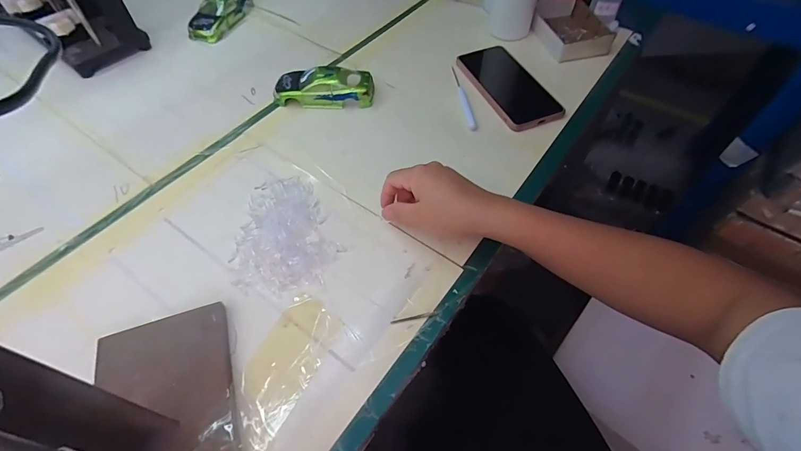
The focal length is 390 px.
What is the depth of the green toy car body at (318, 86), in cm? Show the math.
Edge pixels: (274, 86), (374, 86)
Physical span parallel to the image plane ≈ 13.1 cm
Span in pixels = 374 − 274 = 100 px
Depth = focal length × physical span / span in pixels = 390 × 13.1 / 100 = 51.1 cm
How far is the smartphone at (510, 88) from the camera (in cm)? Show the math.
Edge pixels: (471, 51), (543, 123)
Physical span parallel to the image plane ≈ 13.8 cm
Span in pixels = √((543 − 471)² + (123 − 51)²) = 102 px
Depth = focal length × physical span / span in pixels = 390 × 13.8 / 102 = 52.8 cm
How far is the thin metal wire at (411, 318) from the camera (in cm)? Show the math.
Edge pixels: (390, 322), (437, 313)
Physical span parallel to the image plane ≈ 4.2 cm
Span in pixels = √((437 − 390)² + (322 − 313)²) = 48 px
Depth = focal length × physical span / span in pixels = 390 × 4.2 / 48 = 34.1 cm
